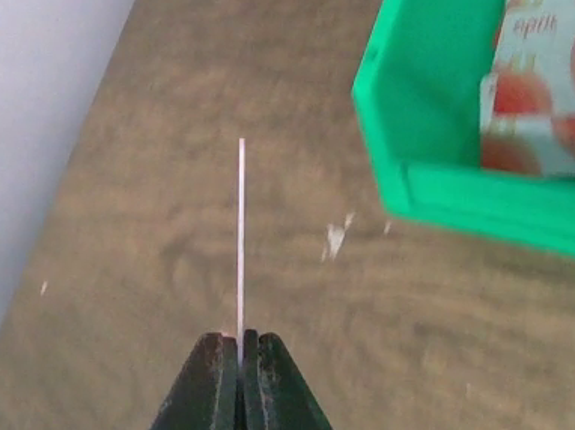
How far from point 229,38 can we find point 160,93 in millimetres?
84

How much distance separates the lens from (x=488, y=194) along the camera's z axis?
0.236 metres

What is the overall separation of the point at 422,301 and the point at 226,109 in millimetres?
213

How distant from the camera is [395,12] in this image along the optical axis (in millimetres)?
244

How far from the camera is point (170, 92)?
484 mm

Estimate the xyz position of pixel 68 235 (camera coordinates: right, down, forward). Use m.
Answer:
(-0.201, 0.019, 0.525)

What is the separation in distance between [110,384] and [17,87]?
339 mm

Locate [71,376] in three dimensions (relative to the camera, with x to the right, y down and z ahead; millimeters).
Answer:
(-169, 126, 457)

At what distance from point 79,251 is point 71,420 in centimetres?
13.9

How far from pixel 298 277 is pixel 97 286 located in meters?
0.209

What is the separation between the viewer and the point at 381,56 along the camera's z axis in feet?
0.794

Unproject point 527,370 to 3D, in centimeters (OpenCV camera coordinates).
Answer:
(9.6, 6.2, 25.1)

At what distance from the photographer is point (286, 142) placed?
1.237ft

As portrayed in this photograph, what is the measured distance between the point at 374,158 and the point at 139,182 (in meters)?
0.266

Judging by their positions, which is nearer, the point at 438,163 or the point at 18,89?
the point at 438,163

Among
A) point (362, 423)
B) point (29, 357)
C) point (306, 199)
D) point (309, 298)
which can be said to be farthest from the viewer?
point (29, 357)

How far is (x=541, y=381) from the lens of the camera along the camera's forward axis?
247mm

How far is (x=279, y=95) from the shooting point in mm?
396

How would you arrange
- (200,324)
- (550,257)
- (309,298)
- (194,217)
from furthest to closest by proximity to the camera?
(194,217), (200,324), (309,298), (550,257)

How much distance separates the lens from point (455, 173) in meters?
0.243

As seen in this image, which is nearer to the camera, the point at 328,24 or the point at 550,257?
the point at 550,257

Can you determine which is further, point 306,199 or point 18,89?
point 18,89

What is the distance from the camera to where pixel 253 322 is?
0.352 metres
